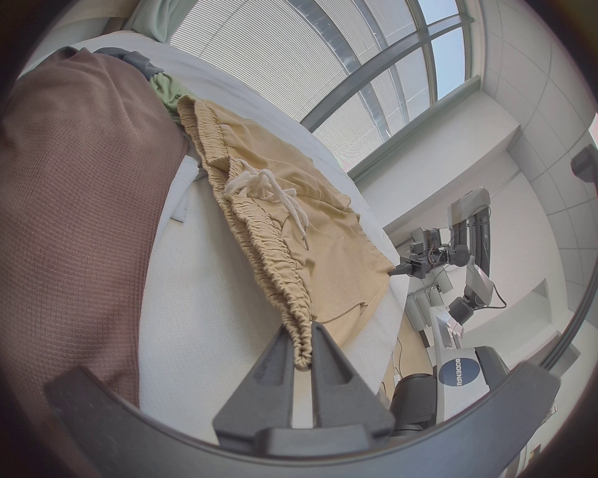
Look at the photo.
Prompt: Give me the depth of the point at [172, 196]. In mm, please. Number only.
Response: 113

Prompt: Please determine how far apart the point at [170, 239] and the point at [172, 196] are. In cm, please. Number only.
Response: 3.8

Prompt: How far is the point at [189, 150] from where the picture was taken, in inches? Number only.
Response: 6.0

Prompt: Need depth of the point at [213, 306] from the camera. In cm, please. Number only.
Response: 10.4

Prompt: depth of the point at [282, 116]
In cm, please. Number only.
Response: 75.8

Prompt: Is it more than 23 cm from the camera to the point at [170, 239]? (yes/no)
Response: no

